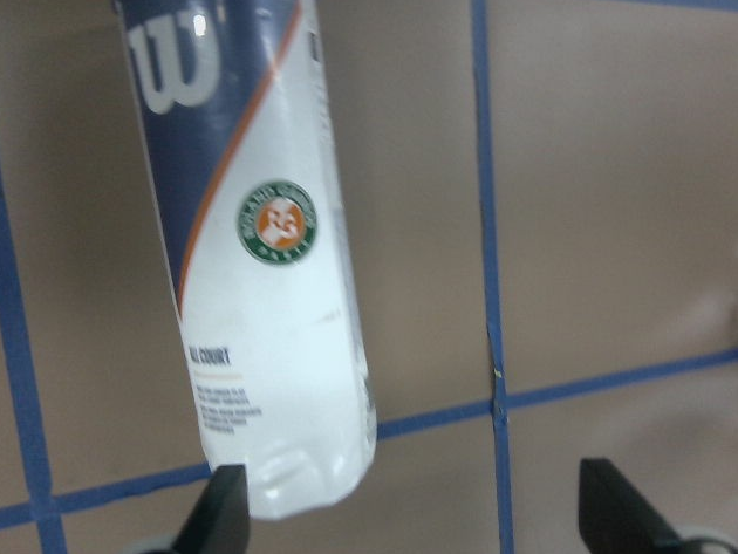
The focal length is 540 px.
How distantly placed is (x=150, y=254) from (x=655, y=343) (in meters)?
0.318

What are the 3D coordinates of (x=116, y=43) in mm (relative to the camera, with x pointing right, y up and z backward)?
(-109, 100, -233)

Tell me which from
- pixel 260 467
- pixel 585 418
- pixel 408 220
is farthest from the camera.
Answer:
pixel 585 418

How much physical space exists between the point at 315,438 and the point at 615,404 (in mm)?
237

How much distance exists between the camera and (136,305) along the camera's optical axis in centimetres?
24.6

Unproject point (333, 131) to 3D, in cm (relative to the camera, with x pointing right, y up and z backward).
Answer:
(-1.8, 7.3, -27.2)

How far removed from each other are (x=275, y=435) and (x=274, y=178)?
94mm

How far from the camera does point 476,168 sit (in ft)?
0.994

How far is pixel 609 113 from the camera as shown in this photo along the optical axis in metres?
0.332

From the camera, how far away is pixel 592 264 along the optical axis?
33.8 cm

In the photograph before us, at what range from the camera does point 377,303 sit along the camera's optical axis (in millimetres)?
289

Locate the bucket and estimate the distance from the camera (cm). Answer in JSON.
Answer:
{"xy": [267, 264], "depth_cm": 19.2}

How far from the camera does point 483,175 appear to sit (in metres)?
0.305

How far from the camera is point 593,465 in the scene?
13.8cm

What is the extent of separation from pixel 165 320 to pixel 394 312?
11.5 centimetres

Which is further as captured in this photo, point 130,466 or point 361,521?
point 361,521

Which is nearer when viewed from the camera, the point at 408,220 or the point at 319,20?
the point at 319,20

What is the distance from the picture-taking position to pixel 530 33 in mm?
307
